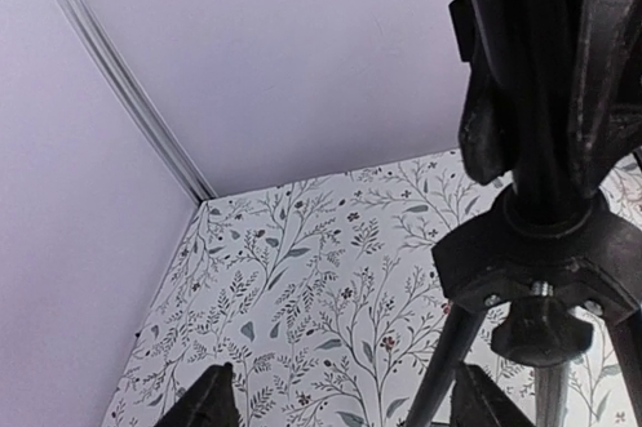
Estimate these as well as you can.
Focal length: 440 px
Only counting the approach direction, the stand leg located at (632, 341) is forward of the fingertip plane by 1.2 cm.
